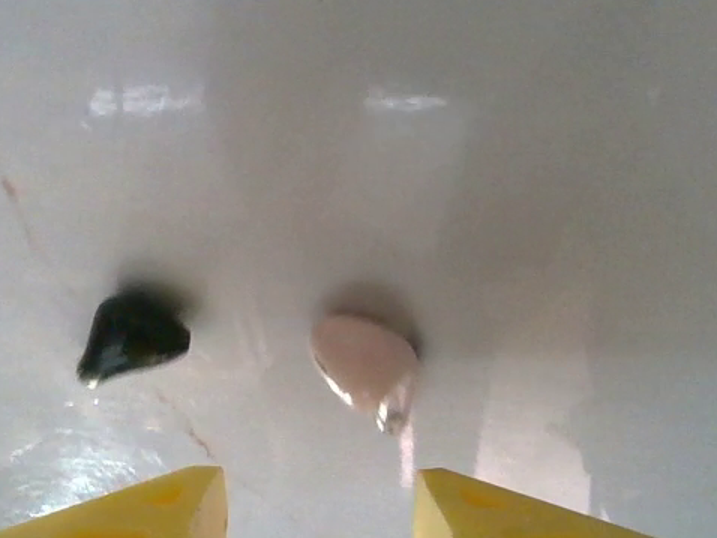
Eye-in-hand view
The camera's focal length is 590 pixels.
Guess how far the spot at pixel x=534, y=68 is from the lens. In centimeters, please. Estimated at 6.5 cm.
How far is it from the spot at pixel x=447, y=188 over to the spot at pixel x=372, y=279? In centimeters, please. Around 2.0 cm.
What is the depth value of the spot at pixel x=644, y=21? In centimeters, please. About 6.1 cm from the camera.
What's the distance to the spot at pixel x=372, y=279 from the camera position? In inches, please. Close to 3.6 in.
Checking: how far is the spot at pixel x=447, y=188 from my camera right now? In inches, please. The depth is 3.1 in.
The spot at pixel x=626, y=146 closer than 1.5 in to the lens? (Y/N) N
